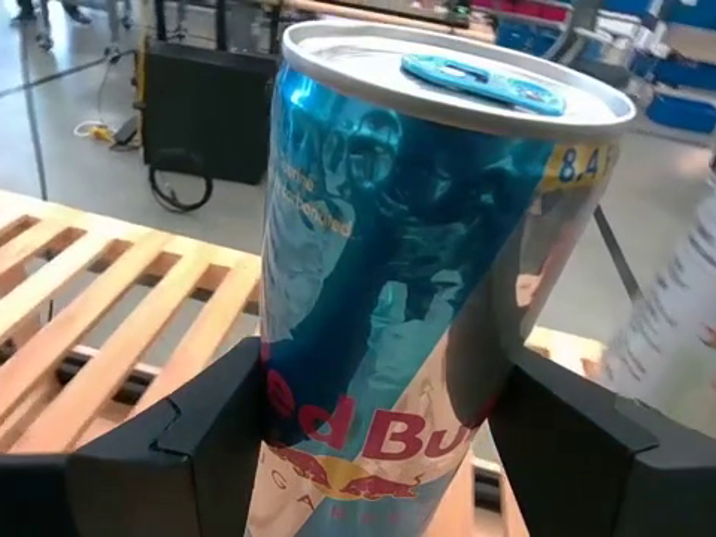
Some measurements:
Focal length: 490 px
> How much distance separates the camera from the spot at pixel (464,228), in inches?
Roughly 2.4 in from the viewpoint.
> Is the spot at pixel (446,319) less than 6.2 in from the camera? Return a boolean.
True
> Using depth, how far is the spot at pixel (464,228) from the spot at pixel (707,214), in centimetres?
Around 9.1 cm, point to point.
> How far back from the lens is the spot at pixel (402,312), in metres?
It's 0.069 m away.
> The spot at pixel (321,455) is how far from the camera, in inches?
About 3.4 in.
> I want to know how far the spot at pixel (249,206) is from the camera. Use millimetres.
2278 mm or so.
